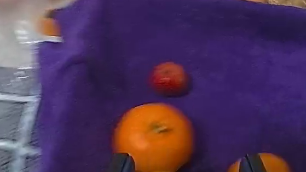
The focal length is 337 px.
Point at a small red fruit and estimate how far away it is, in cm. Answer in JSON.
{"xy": [168, 77], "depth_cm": 22.6}
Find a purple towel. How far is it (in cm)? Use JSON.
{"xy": [274, 48], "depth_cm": 28.1}
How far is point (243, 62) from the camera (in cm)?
26.8
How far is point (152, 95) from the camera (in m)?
0.23
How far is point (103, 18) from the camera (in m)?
0.24
